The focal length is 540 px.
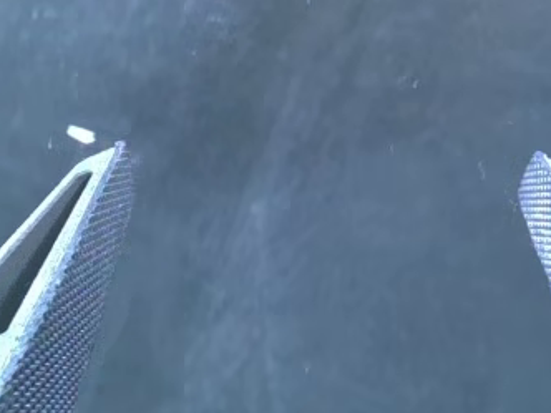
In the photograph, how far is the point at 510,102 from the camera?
38.7cm

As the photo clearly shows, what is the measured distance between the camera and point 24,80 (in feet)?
1.390

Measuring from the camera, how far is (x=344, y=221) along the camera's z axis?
14.92 inches

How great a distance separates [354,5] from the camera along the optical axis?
41.5 centimetres

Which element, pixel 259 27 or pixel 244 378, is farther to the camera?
pixel 259 27

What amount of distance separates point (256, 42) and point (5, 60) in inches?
7.90

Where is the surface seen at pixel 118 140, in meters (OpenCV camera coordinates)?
(-0.118, -0.050, 0.406)

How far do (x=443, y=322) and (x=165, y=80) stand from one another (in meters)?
0.269

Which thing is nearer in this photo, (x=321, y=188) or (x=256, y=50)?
(x=321, y=188)

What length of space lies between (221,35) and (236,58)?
24mm

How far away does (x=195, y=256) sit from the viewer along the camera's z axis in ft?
1.256

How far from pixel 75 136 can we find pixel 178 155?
0.082 meters

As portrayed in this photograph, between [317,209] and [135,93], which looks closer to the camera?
[317,209]

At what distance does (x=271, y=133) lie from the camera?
1.304 ft

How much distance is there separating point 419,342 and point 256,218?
13.9cm

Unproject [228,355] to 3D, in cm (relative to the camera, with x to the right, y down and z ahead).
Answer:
(-3.2, 10.0, 36.6)

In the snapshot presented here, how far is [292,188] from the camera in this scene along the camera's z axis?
387 millimetres

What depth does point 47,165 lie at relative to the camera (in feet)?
1.334

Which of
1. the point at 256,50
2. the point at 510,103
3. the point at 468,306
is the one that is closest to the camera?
the point at 468,306

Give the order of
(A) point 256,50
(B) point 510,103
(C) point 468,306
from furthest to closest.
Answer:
1. (A) point 256,50
2. (B) point 510,103
3. (C) point 468,306

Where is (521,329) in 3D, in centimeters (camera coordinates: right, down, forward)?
(16.3, 8.1, 35.3)

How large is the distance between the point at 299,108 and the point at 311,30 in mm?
65

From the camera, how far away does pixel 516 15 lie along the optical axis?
0.402m
